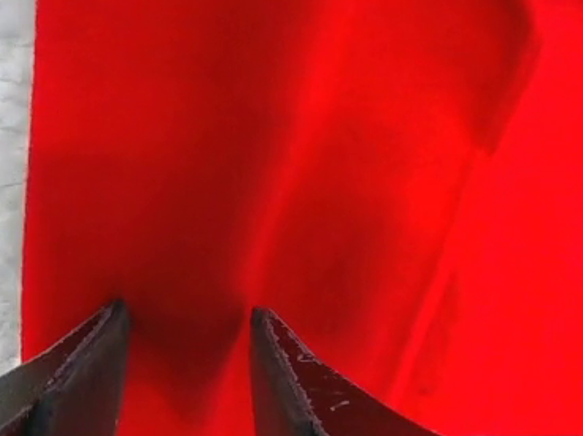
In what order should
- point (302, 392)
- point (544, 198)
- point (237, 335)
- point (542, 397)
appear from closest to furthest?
point (302, 392), point (237, 335), point (544, 198), point (542, 397)

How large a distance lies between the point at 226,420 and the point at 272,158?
69 mm

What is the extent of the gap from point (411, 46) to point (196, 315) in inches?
2.98

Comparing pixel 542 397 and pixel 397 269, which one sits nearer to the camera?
pixel 397 269

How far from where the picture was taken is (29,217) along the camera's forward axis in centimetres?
12.5

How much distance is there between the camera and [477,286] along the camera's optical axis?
0.563ft

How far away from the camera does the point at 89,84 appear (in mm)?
117

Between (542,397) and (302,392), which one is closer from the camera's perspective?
(302,392)

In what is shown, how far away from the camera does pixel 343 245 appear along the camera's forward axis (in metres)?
0.151

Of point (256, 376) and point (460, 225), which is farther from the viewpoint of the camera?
point (460, 225)

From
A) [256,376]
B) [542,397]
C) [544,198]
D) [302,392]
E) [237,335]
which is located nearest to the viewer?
[302,392]

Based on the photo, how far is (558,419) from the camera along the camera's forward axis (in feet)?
0.686

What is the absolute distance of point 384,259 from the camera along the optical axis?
155mm

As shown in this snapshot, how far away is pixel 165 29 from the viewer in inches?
4.65

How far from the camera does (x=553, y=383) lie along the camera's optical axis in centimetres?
20.1

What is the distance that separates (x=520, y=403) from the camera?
199mm

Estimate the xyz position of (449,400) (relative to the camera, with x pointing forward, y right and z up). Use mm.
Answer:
(185, 46, -53)

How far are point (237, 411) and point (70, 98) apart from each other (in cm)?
8.8

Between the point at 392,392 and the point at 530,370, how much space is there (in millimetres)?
48

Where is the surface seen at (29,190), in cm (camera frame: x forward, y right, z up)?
(12.3, -5.4, 0.6)

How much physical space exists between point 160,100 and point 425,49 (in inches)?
2.30

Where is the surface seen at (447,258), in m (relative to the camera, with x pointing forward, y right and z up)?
(0.163, 0.039, -0.010)

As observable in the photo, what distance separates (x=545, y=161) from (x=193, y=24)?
3.76 inches
